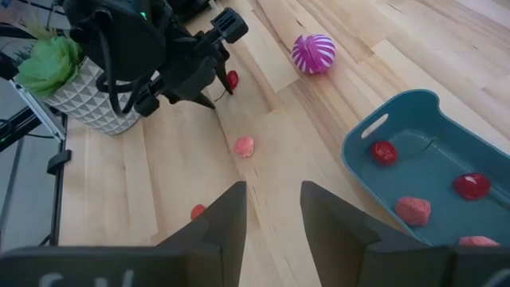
> Does the end effector need a leftward or rightward shift to align with the teal tupperware at <423, 172>? Tell me briefly.
The teal tupperware at <423, 172>? right.
> How far to go forward till I'm level with the teal tupperware at <423, 172>? Round it. Tell me briefly.
13 centimeters forward.
